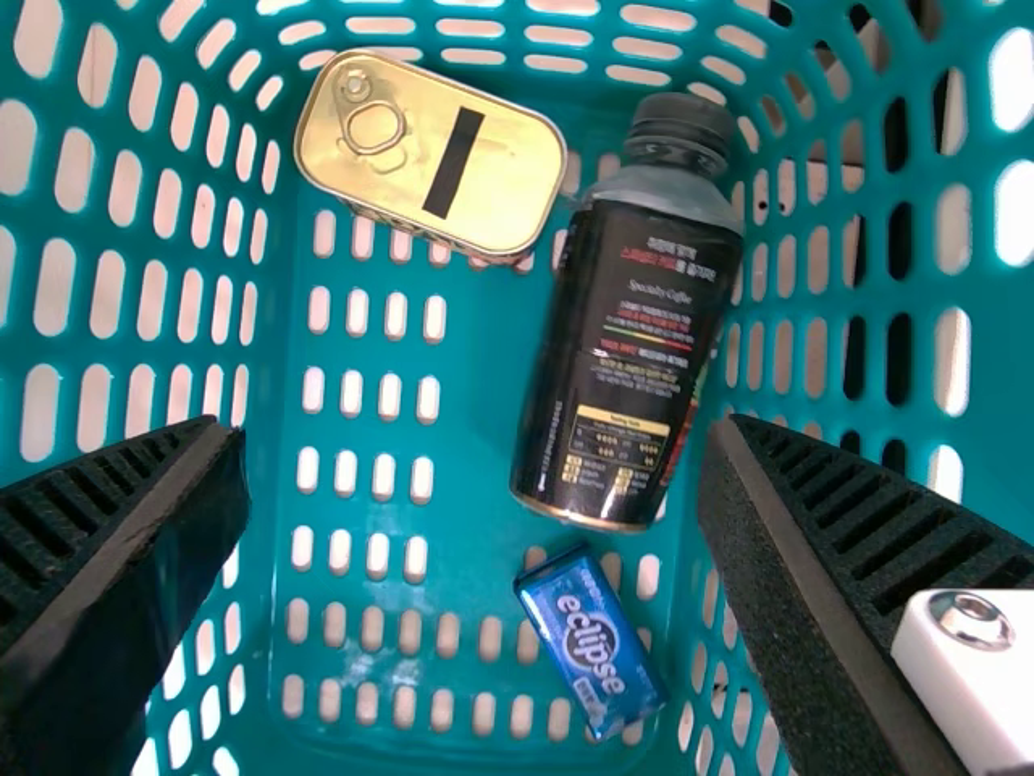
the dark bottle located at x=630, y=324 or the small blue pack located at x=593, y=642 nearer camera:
dark bottle
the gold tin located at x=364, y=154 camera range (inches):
9.5
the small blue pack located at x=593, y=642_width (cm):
3.7
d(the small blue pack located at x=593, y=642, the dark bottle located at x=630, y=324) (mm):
143
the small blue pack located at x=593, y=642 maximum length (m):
0.078
